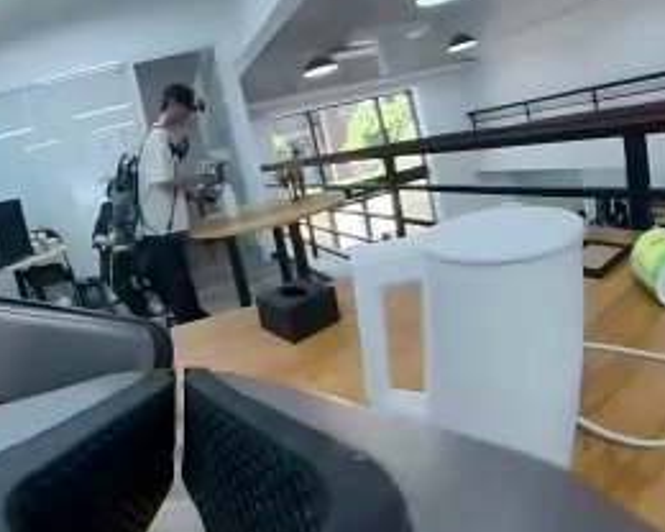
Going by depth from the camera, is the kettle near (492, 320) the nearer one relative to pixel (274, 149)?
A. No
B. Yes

B.

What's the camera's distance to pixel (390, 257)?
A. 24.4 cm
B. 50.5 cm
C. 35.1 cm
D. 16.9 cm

C.

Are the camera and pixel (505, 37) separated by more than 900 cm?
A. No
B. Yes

A.

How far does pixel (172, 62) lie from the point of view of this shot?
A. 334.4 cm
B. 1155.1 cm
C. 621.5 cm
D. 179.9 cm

A.

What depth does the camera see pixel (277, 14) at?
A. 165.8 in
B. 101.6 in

B.

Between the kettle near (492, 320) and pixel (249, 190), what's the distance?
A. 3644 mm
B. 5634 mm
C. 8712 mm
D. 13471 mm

A.

